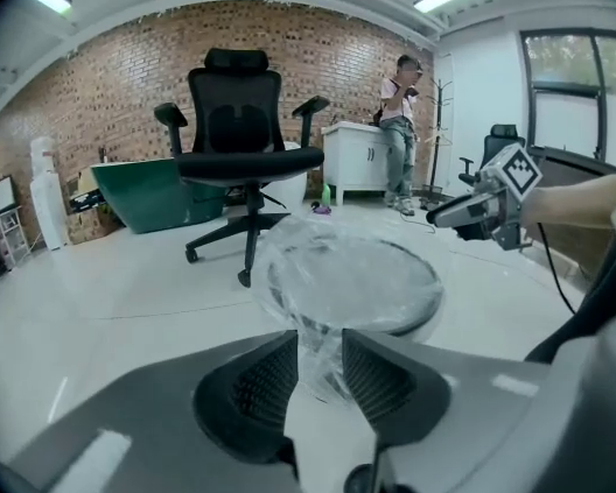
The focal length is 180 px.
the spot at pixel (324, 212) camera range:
1.47 meters
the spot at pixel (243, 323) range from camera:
0.47 meters
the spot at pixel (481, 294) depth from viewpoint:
0.49 meters
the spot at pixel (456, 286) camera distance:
0.55 meters
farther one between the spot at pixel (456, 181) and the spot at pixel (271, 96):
The spot at pixel (456, 181)
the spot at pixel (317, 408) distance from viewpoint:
0.27 meters
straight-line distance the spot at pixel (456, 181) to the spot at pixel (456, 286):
2.27 meters
